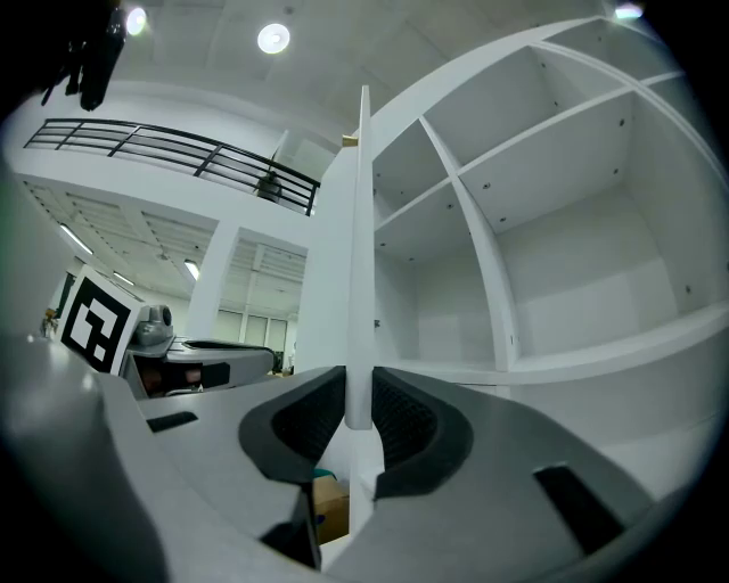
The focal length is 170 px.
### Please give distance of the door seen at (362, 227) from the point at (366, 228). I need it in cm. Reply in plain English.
The direct distance between the door seen at (362, 227) and the point at (366, 228) works out to 0.3 centimeters.

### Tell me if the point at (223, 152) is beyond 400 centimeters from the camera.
no

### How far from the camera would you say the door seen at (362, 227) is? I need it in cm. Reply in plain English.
Judging by eye, the door seen at (362, 227) is 13.0 centimeters from the camera.

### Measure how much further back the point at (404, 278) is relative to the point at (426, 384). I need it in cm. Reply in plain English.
Along the viewing axis, the point at (404, 278) lies beyond the point at (426, 384) by 45.5 centimeters.

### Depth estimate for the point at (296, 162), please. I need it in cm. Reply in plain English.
In camera coordinates, the point at (296, 162) has a depth of 300.0 centimeters.

